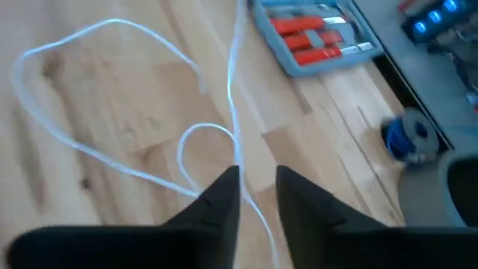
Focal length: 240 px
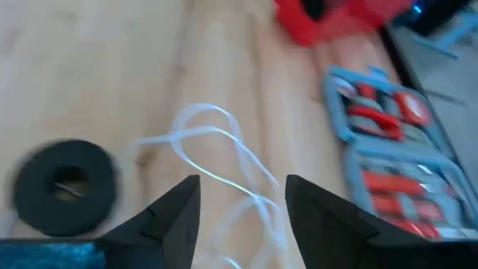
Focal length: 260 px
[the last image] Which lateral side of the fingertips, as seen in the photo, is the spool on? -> left
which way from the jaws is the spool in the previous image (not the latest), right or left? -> right
